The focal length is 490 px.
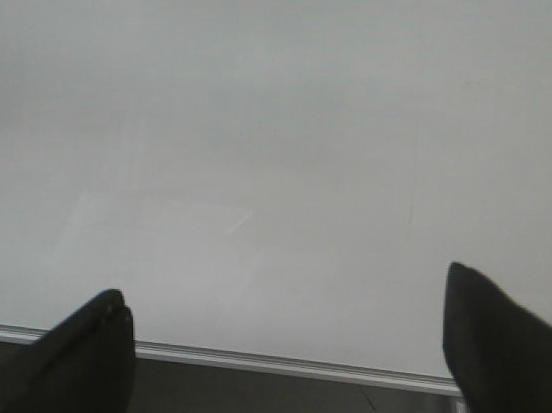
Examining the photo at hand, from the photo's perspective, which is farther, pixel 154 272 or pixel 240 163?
pixel 154 272

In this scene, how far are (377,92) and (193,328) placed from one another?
0.245m

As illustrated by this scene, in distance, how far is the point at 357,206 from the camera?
13.73 inches

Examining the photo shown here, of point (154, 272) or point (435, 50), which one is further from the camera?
point (154, 272)

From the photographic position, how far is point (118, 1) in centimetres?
29.9

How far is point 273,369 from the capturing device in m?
0.426

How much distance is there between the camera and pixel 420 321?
0.392 metres

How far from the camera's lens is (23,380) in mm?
78

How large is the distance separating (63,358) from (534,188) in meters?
0.322

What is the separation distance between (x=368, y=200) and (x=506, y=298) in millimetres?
245

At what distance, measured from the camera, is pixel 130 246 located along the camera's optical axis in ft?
1.264

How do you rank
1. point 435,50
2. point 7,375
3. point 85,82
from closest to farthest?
point 7,375 < point 435,50 < point 85,82

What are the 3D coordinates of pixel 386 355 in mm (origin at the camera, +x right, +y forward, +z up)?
(91, 412, -123)

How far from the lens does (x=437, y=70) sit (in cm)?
29.8

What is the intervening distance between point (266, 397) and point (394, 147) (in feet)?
2.833

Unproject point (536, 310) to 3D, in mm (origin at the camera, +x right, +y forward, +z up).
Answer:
(198, 378, -79)

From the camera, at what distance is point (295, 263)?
0.377m

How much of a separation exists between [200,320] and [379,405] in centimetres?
77.8

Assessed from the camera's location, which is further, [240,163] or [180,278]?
[180,278]

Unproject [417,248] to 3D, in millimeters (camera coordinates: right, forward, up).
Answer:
(103, 360, -31)

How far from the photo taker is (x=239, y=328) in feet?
1.358

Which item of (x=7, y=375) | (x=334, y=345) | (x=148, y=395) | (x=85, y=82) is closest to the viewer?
(x=7, y=375)

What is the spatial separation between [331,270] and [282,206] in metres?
0.065
